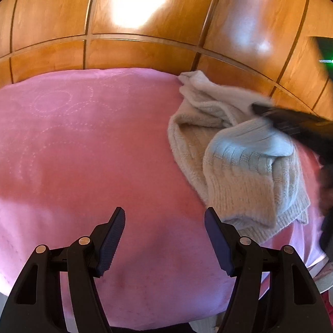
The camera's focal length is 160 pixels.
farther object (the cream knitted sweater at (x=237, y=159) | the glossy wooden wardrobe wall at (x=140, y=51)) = the glossy wooden wardrobe wall
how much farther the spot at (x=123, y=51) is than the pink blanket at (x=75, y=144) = 22.0 centimetres
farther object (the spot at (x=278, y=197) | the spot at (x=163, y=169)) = the spot at (x=163, y=169)
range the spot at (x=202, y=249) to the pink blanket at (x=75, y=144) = 21.1 centimetres
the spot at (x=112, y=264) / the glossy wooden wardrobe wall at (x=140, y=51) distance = 56.8 centimetres
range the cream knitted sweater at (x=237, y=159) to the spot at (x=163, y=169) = 9.3 centimetres
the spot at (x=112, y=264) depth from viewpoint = 11.6 centimetres
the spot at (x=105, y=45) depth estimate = 38.8 centimetres
